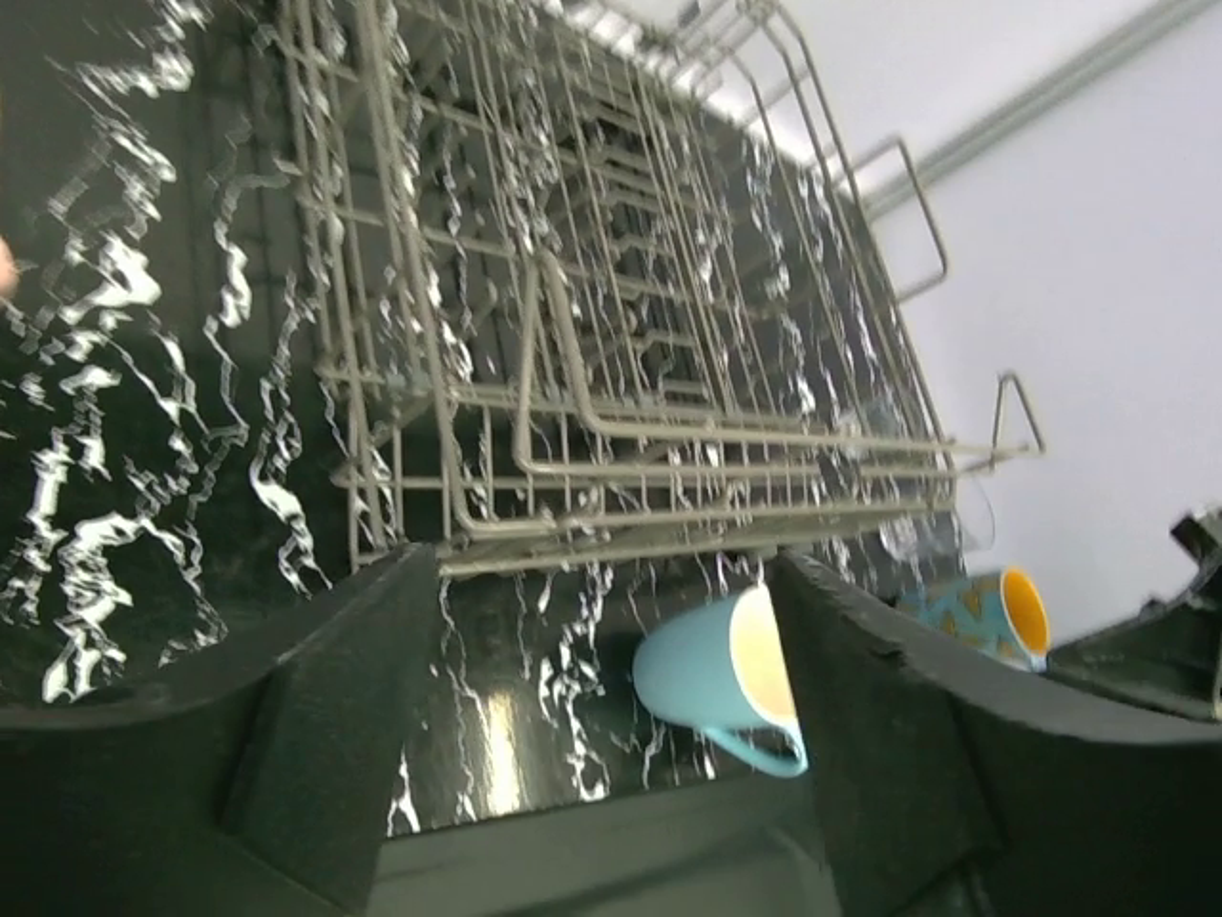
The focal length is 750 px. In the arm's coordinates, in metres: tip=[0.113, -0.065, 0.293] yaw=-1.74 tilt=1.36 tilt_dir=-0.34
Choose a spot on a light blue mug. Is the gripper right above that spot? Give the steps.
Light blue mug: at (716, 679)
Spot straight below the gripper: (232, 700)
Error right in the picture ~ 0.247 m
Error up in the picture ~ 0.027 m
Picture right, in the arm's axes = (cos(yaw), sin(yaw)) = (cos(-1.74), sin(-1.74)) = (-0.168, -0.986)
Picture up, in the arm's axes = (-sin(yaw), cos(yaw)) = (0.986, -0.168)
Move = error right * picture right + error up * picture up = 0.247 * (-0.168, -0.986) + 0.027 * (0.986, -0.168) = (-0.015, -0.248) m
New position = tip + move = (0.113, -0.065) + (-0.015, -0.248) = (0.098, -0.313) m
Distance to move = sqrt((-0.015)**2 + (-0.248)**2) = 0.248 m
Lined up (within 0.02 m)? 0.248 >= 0.02, so no
